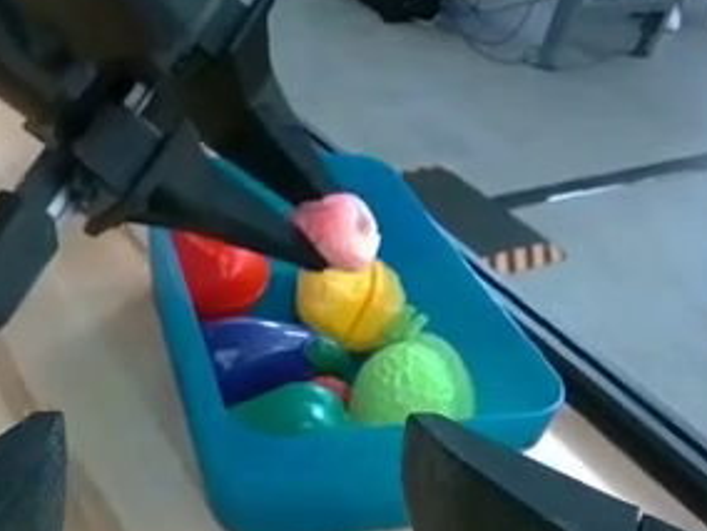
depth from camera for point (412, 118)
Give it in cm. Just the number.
273
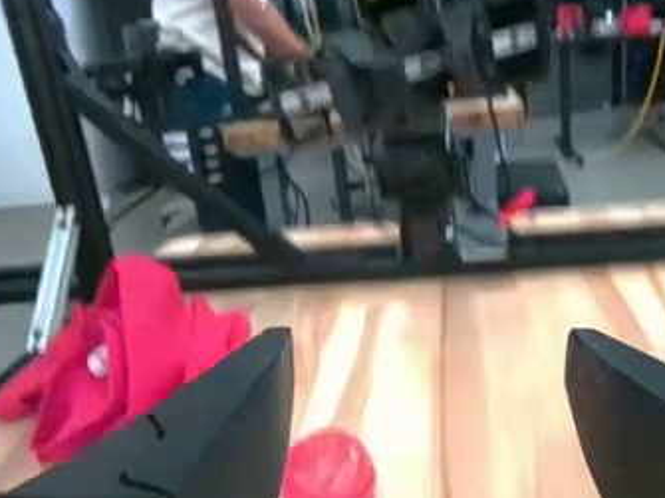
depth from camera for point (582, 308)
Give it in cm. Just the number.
55
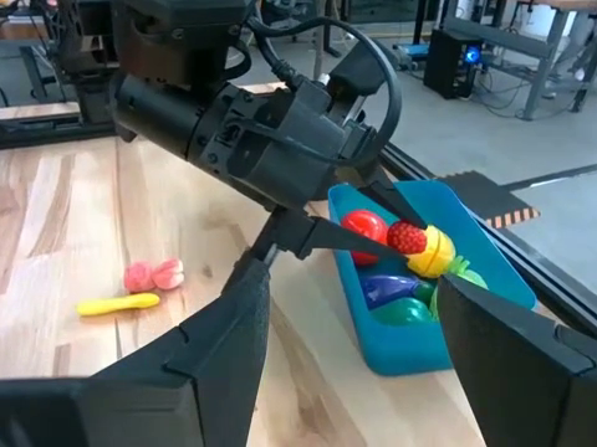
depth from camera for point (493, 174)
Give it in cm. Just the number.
226
